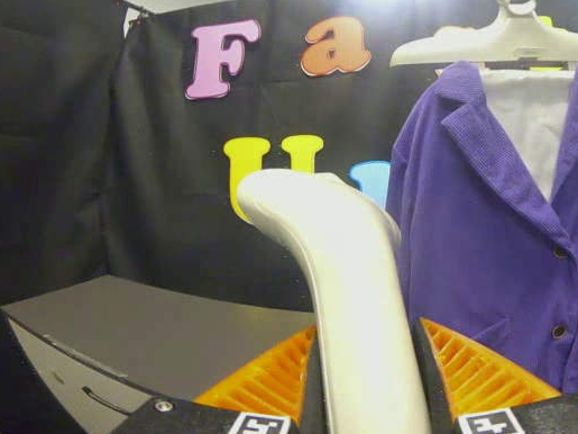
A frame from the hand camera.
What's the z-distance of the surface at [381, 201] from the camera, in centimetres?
About 97.7 cm.
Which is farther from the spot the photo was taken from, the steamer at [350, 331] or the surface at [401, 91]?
The surface at [401, 91].
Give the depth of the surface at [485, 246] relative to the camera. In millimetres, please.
About 393 mm.
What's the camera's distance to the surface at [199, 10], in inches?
About 42.9 in.
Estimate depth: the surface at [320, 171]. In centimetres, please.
About 103.3 cm.
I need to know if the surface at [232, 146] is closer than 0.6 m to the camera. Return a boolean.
False
